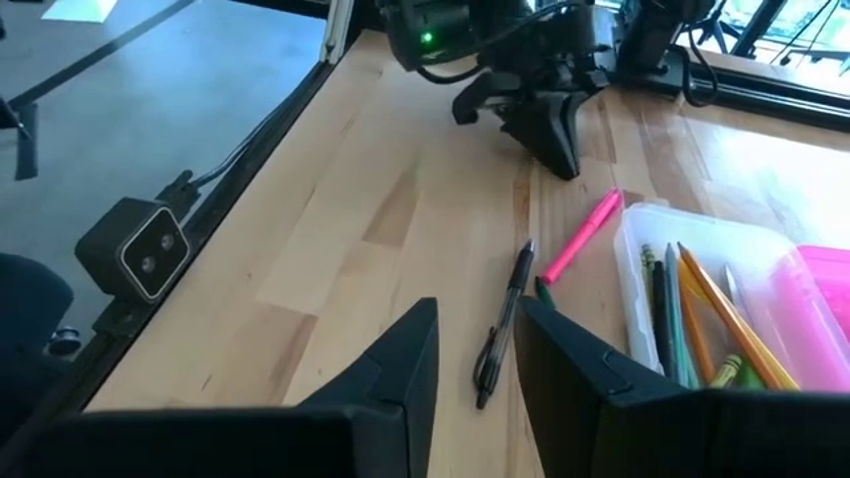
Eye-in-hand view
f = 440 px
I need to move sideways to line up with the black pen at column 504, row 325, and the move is 0.036 m to the right.
